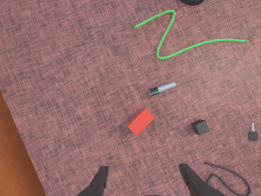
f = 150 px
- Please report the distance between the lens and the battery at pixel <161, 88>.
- 353 mm
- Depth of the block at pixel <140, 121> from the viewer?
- 330 mm
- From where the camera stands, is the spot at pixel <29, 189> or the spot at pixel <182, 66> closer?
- The spot at pixel <182, 66>
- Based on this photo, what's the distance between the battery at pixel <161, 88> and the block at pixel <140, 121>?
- 94 mm
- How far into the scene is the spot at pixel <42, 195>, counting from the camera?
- 490 mm
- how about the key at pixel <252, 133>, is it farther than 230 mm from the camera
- Yes
